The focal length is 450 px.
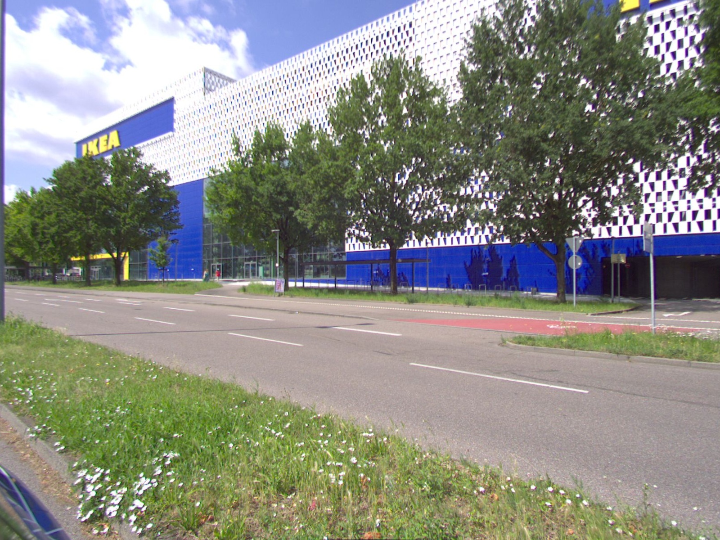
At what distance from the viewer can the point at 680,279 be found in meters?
38.1

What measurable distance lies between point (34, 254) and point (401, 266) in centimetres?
5140

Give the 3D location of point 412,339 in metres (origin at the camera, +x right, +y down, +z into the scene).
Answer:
(1.40, 1.78, 11.85)

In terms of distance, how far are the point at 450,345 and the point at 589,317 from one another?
31.2 feet

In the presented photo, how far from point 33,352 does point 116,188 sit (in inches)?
1926

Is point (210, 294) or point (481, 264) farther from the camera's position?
point (481, 264)

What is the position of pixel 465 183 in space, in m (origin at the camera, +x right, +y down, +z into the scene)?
(6.00, -4.79, 25.33)

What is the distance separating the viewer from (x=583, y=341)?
1048 cm

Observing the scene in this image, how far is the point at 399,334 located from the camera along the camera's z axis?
1300 centimetres

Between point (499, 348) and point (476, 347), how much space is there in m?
0.54

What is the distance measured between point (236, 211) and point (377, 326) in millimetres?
22596

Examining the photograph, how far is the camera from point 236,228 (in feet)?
113

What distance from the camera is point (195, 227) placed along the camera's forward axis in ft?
231

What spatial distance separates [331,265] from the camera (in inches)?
1667

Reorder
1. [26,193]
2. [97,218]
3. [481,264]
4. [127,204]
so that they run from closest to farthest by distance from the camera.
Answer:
1. [481,264]
2. [97,218]
3. [127,204]
4. [26,193]

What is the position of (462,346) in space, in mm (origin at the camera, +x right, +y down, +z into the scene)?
(2468, 1795, 10755)

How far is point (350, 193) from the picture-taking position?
2656cm

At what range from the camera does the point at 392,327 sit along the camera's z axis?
15.0m

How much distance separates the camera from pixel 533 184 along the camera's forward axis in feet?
67.5

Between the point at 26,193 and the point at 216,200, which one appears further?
the point at 26,193

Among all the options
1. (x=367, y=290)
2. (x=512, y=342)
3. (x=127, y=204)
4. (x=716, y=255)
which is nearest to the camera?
(x=512, y=342)

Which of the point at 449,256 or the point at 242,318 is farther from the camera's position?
the point at 449,256

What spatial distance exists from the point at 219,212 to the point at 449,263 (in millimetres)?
21366
